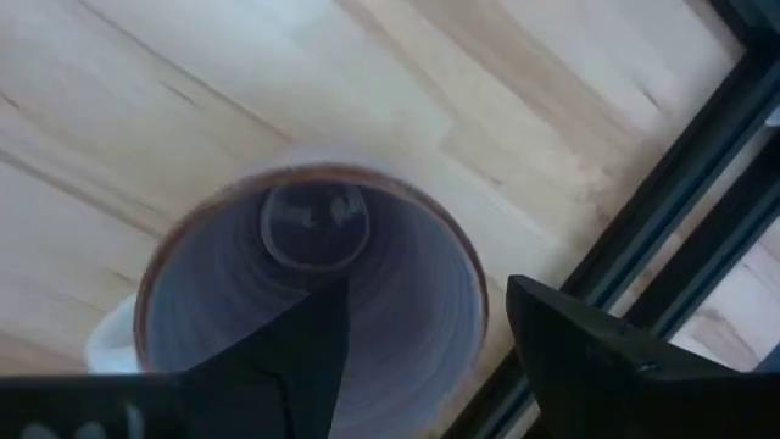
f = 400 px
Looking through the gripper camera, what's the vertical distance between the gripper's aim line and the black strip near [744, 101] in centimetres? up by 4.3
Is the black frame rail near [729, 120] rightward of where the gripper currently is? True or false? True
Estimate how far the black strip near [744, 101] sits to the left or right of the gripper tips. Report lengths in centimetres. right by 17.4
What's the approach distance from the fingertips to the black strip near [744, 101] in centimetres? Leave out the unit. 11.9
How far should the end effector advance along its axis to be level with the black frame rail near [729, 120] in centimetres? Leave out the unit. 11.6
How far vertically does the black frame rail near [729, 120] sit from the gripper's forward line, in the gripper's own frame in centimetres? up by 3.4
